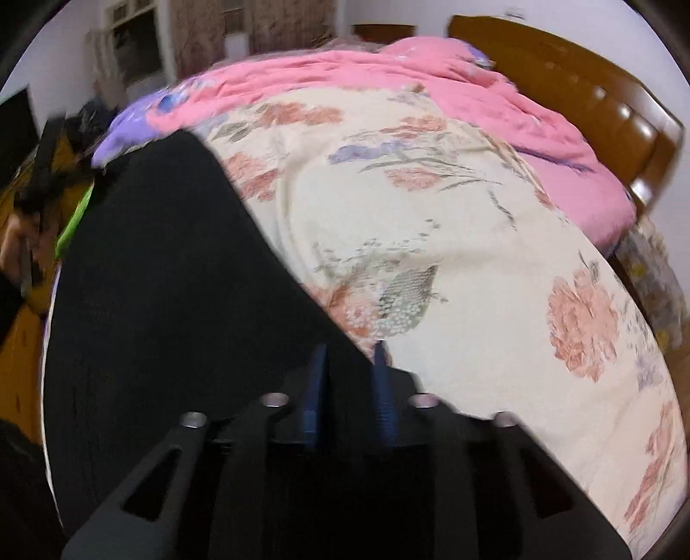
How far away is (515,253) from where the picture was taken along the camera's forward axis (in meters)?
0.19

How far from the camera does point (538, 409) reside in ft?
0.39

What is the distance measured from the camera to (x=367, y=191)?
0.23m

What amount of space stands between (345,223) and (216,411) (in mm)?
155

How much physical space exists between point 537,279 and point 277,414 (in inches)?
8.10

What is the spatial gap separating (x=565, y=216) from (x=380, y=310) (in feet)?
0.85

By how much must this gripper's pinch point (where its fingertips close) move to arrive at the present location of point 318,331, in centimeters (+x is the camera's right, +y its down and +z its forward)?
(-1.4, -1.5, -0.1)

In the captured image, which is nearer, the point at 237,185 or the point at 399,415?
the point at 399,415

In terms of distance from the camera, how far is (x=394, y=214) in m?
0.21

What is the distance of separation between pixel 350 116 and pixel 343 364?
37.8 centimetres

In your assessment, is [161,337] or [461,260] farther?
[461,260]

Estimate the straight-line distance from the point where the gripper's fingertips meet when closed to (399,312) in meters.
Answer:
0.05

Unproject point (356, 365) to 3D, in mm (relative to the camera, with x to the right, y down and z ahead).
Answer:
(5, 36, 119)

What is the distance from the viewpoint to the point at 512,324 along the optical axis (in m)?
0.15

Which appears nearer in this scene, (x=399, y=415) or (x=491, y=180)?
(x=399, y=415)

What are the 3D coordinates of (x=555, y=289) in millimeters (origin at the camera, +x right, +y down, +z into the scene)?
(169, 2, 168)

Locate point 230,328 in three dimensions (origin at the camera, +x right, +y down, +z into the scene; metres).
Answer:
(-0.058, 0.021, 0.125)

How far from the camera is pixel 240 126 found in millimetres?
330

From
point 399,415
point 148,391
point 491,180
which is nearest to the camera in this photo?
point 399,415

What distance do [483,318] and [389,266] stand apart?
7.1 cm

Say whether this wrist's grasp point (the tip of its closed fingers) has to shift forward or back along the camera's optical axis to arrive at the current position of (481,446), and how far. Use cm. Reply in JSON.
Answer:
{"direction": "back", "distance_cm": 6.9}

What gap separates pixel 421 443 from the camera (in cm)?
6.0

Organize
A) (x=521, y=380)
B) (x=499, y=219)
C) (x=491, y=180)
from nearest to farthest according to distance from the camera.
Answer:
(x=521, y=380) → (x=499, y=219) → (x=491, y=180)

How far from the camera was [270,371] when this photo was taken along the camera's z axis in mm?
115

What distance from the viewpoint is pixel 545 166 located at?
55.1 cm

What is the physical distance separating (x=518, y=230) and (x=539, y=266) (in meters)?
0.04

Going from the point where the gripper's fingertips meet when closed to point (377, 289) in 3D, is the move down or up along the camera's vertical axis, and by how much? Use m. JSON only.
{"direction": "up", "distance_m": 0.035}
